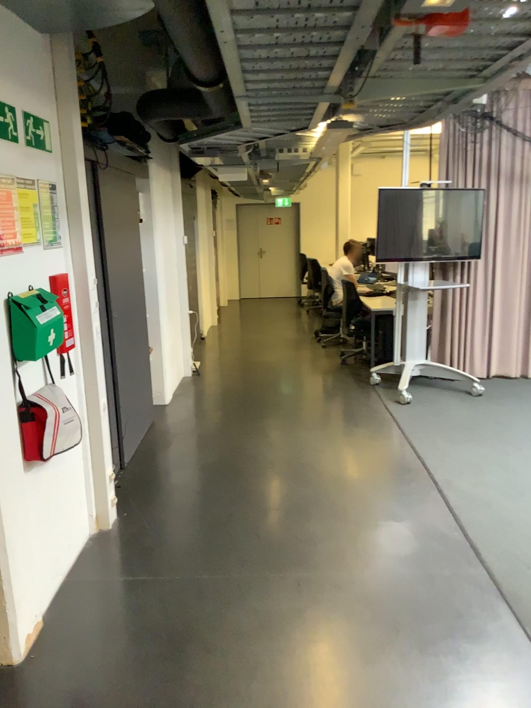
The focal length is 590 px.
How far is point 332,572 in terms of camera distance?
276cm

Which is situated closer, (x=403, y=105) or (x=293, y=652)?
(x=293, y=652)

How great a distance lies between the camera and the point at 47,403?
2.40m

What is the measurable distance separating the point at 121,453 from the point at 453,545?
2.27 metres

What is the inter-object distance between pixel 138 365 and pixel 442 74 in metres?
3.07

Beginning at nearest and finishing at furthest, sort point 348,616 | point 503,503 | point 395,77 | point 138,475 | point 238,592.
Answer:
point 395,77 → point 348,616 → point 238,592 → point 503,503 → point 138,475

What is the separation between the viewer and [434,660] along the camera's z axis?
7.18 ft

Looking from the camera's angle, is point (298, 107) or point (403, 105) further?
point (403, 105)

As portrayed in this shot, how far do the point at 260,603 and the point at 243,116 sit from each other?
85.9 inches

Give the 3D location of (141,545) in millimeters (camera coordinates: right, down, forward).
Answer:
(-639, 1029, 3039)

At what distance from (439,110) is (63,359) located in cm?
218

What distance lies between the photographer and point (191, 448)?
429cm

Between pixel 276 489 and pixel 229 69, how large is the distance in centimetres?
248

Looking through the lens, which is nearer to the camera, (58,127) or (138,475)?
(58,127)

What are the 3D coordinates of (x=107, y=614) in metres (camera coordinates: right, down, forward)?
(-0.67, 1.14, 2.50)

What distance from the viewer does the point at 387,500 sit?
136 inches

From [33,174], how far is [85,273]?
2.27 ft

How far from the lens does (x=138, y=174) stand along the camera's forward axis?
13.9 ft

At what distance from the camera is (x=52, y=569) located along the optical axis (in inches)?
103

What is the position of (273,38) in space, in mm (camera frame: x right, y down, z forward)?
(27, -875, 1669)

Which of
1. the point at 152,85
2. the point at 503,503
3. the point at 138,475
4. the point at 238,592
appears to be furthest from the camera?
the point at 138,475

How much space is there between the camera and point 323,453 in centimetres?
415

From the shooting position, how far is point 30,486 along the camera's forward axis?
2334 mm
